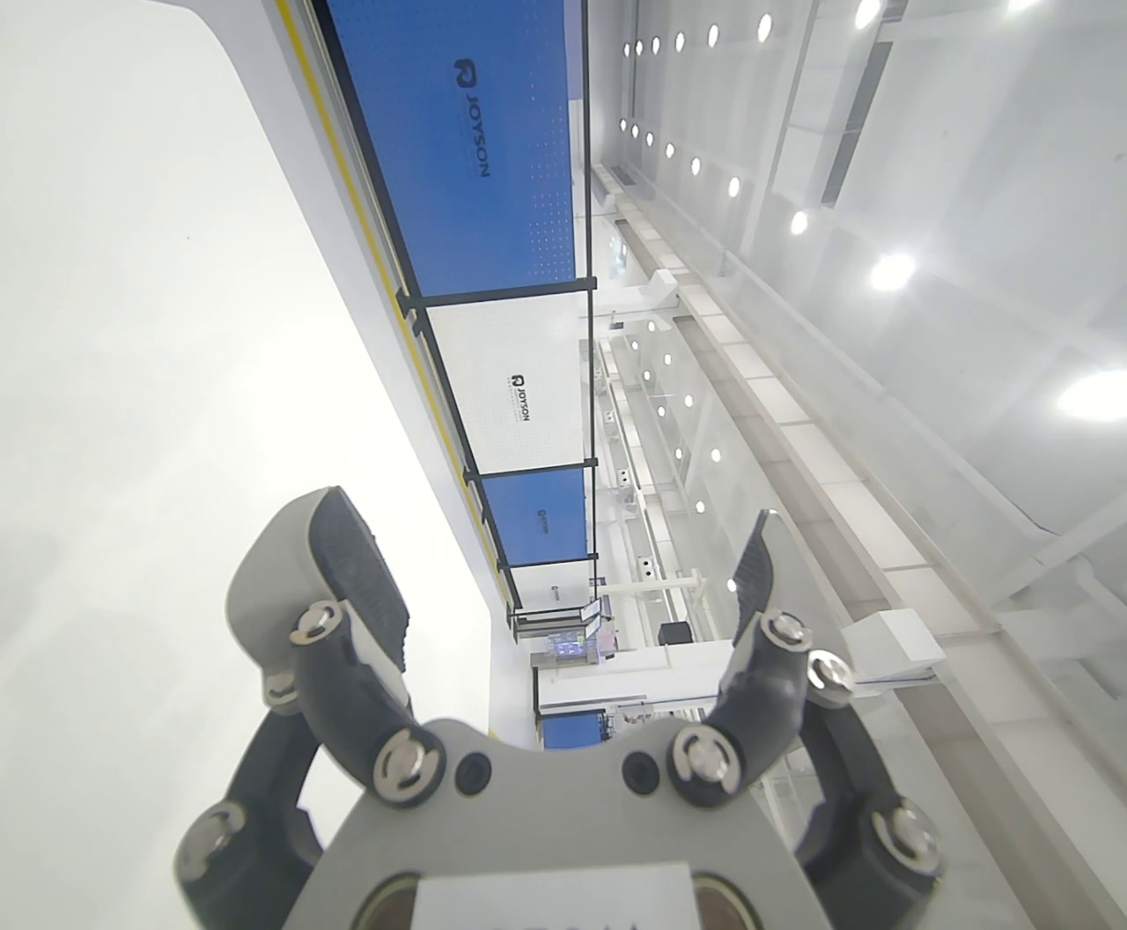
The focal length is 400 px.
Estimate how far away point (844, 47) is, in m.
2.48
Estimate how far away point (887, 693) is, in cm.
300.2
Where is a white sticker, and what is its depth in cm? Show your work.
Pixel: (628, 896)
Edge pixels: (416, 896), (694, 896)
Apparent span = 694 - 416 = 278 px
True span: about 3.3 cm
Distance = focal length * true span / apparent span = 400 * 3.3 / 278 = 4.7 cm
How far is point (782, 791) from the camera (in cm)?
369.6
